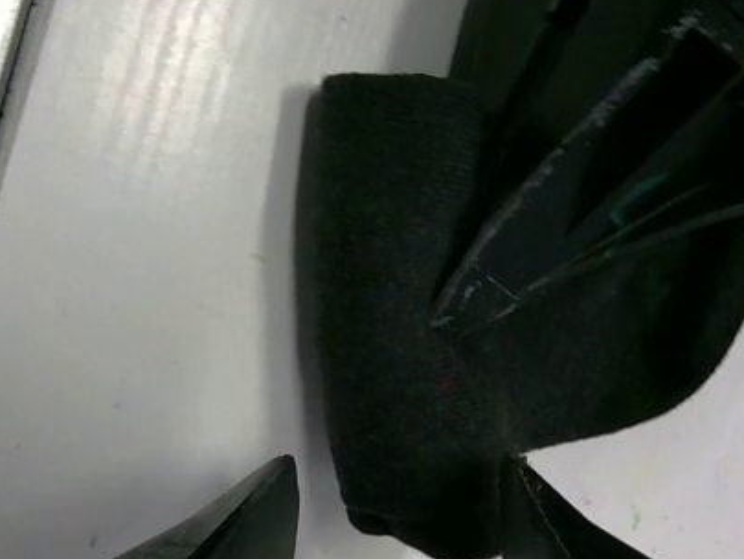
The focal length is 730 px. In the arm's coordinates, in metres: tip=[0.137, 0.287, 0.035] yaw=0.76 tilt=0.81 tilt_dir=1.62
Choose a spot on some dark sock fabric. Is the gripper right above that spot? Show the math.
Dark sock fabric: at (616, 346)
Spot straight below the gripper: (381, 465)
Gap right in the image ~ 0.091 m
Gap up in the image ~ 0.010 m
Image right, in the arm's axes = (cos(yaw), sin(yaw)) = (cos(0.76), sin(0.76)) = (0.725, 0.689)
Image up, in the arm's axes = (-sin(yaw), cos(yaw)) = (-0.689, 0.725)
Move = gap right * image right + gap up * image up = 0.091 * (0.725, 0.689) + 0.010 * (-0.689, 0.725) = (0.059, 0.070) m
Target = tip + move = (0.137, 0.287) + (0.059, 0.070) = (0.196, 0.357) m
Length of the move = sqrt(0.059**2 + 0.070**2) = 0.092 m
Lined up (within 0.02 m)? 0.092 >= 0.02, so no
